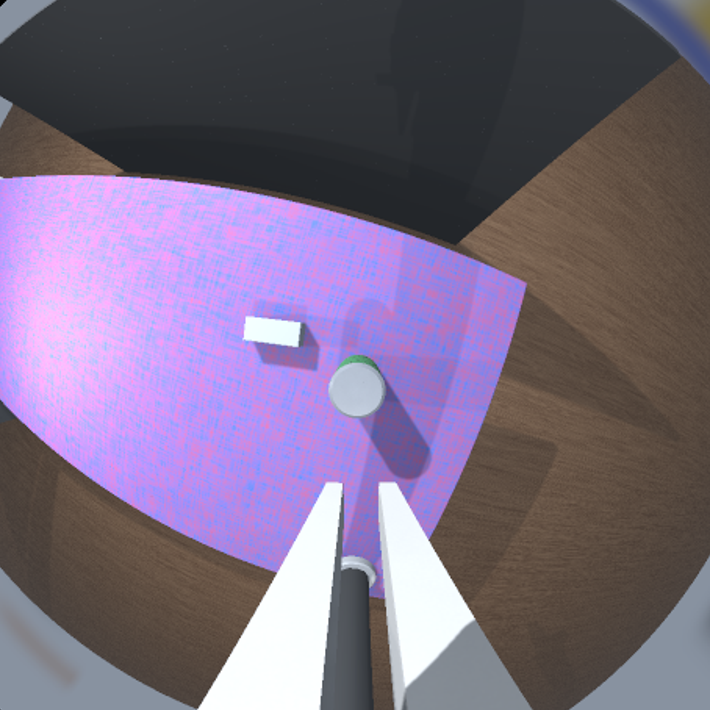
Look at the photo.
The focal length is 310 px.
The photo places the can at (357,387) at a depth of thirty-six centimetres.
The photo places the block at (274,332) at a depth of forty-four centimetres.
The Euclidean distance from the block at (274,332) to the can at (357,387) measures sixteen centimetres.
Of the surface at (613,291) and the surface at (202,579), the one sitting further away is the surface at (202,579).
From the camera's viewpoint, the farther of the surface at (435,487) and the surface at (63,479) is the surface at (63,479).
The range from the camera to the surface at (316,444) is forty-nine centimetres.
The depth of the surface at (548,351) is one hundred eighteen centimetres.
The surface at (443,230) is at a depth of one hundred five centimetres.
